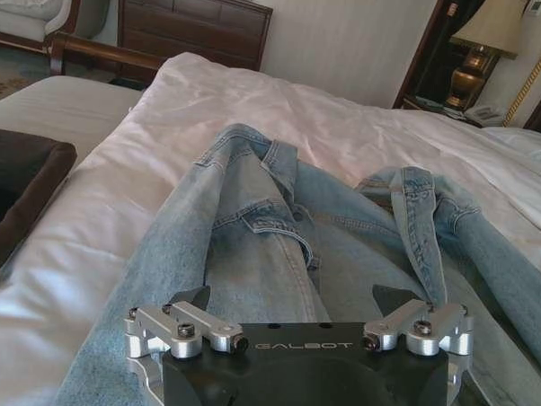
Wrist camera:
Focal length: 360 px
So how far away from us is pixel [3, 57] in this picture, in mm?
about 2904 mm
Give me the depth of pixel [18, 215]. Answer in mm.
about 379 mm
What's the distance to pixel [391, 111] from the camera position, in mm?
about 1773 mm
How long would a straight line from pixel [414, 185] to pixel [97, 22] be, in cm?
about 331.4 cm
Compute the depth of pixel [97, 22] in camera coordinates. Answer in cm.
about 299.9 cm
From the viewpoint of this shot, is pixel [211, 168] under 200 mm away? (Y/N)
N
